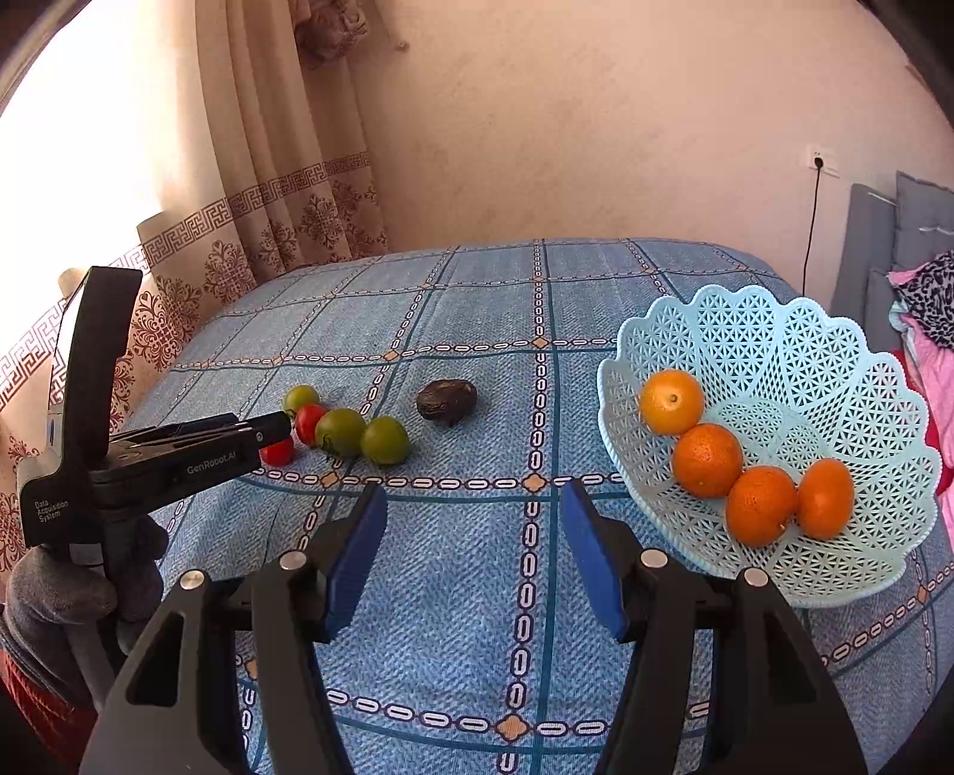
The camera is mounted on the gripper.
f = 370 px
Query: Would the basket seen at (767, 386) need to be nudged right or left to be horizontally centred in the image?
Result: Left.
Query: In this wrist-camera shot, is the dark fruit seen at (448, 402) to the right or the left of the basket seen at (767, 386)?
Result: Left.
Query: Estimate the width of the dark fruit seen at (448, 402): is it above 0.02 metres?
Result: Yes.
